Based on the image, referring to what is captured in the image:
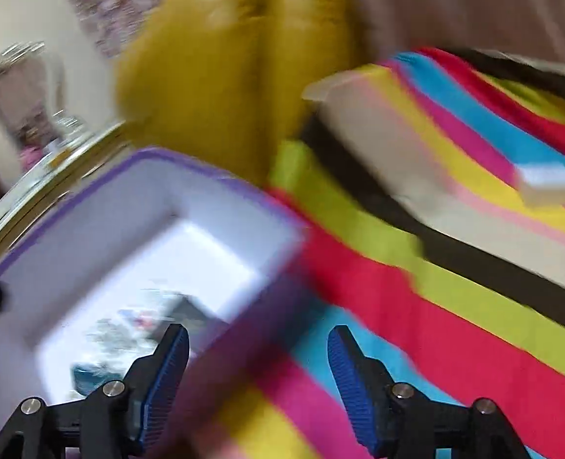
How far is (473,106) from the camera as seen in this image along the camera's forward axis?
343 millimetres

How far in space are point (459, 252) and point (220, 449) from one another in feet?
0.97

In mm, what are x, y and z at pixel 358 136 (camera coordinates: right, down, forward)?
(82, -99, 304)

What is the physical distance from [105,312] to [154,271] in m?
0.08

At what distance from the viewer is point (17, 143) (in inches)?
82.74

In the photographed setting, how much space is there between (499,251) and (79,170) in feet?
3.64

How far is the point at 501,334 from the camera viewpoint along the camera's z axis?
0.20m

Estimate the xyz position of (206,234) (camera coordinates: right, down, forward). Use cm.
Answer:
(-9.4, 0.6, 36.8)

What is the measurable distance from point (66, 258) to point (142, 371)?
1.006 feet

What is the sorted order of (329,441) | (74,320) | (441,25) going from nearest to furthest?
(329,441) < (74,320) < (441,25)

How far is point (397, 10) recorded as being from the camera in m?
0.32

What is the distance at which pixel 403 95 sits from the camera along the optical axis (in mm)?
329

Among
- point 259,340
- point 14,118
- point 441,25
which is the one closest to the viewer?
point 259,340

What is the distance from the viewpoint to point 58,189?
81.6 centimetres

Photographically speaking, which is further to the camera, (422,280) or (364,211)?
(364,211)

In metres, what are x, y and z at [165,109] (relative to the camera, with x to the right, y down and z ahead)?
(-0.183, -0.196, 0.434)

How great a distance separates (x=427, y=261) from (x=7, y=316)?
48.2cm

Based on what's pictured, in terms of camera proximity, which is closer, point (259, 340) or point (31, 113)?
point (259, 340)

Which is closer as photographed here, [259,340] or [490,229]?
[259,340]

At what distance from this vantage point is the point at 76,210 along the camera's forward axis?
285 millimetres

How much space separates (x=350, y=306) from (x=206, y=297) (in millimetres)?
149

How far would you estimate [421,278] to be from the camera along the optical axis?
270 millimetres

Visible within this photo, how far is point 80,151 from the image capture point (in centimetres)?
83.4
